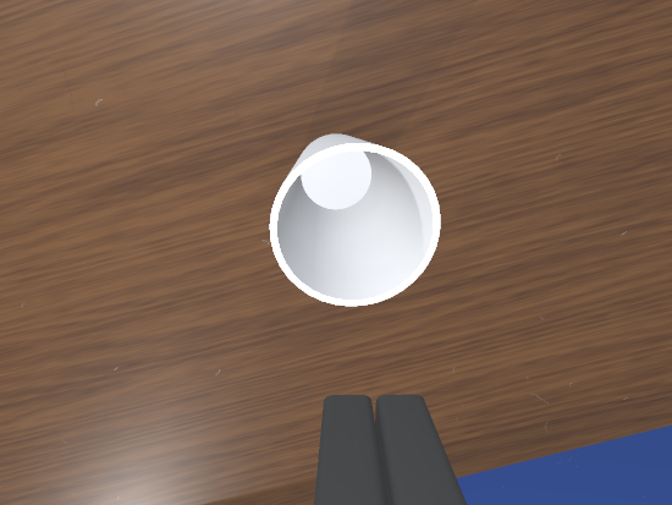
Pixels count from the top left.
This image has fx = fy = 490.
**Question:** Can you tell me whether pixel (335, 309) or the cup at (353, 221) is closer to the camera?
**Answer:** In this photo, of pixel (335, 309) and the cup at (353, 221), the one closer to the camera is the cup at (353, 221).

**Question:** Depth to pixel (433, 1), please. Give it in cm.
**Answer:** By my estimate, pixel (433, 1) is 26.5 cm from the camera.

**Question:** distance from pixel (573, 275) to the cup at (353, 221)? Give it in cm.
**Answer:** Straight-line distance, pixel (573, 275) to the cup at (353, 221): 16.2 cm.

